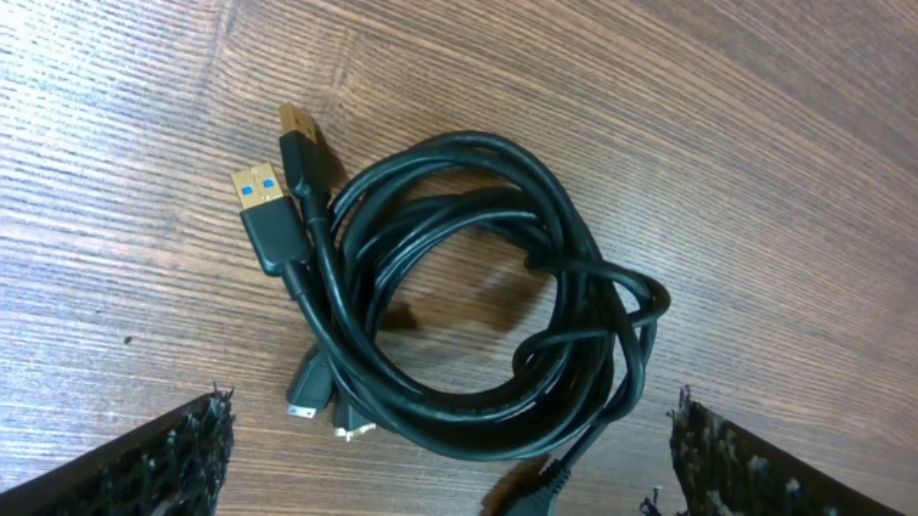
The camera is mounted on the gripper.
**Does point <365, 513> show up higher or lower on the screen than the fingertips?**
Point <365, 513> is lower in the picture.

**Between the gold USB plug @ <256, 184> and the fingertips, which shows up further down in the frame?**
In the frame, the fingertips appear further down.

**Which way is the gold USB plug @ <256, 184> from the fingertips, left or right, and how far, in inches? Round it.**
2 inches left or so.

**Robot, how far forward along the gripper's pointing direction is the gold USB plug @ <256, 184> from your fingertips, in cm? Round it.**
Roughly 6 centimeters.

